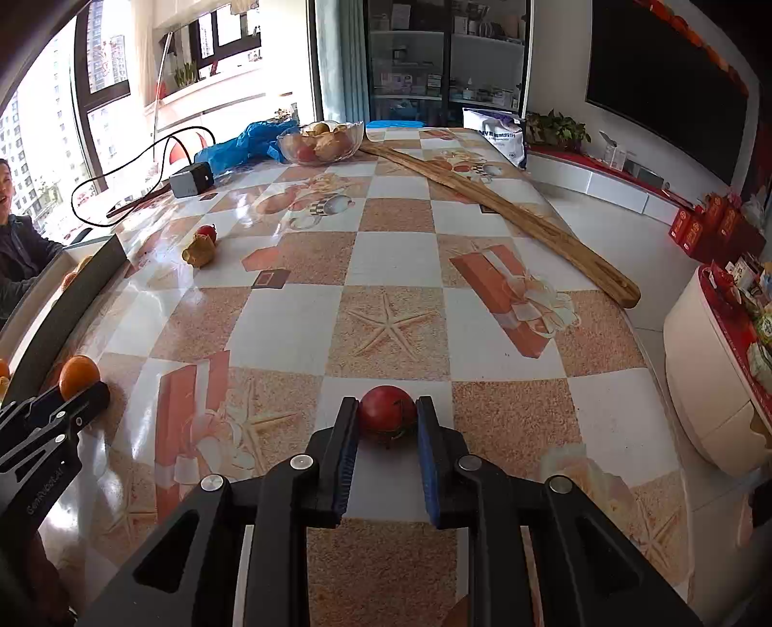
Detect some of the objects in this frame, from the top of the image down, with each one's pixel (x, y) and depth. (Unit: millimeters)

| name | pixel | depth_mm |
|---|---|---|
| white plastic package | [504, 130] | 1202 |
| green potted plant | [564, 132] | 1326 |
| blue plastic bag | [258, 139] | 372 |
| clear glass bowl | [299, 146] | 318 |
| yellow brown fruit | [329, 146] | 319 |
| black power adapter | [194, 179] | 308 |
| yellow brown fruit | [200, 252] | 192 |
| wooden stick | [623, 290] | 158 |

